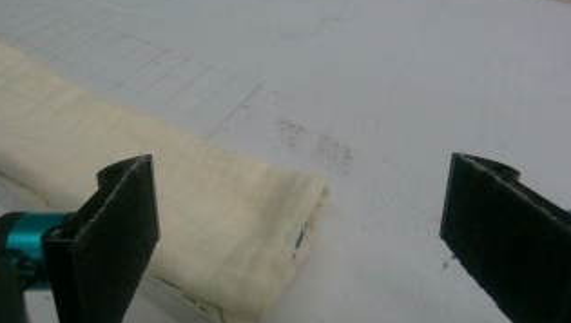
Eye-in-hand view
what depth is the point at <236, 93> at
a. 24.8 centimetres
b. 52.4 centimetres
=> a
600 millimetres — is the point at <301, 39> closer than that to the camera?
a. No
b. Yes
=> b
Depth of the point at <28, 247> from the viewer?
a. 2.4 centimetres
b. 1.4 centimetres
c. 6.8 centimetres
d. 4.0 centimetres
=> c
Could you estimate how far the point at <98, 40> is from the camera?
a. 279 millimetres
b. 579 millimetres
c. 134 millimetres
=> a
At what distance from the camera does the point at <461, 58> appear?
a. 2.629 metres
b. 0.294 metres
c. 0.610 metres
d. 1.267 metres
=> b
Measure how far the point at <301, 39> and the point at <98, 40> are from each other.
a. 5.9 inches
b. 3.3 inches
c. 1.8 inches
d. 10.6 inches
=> a
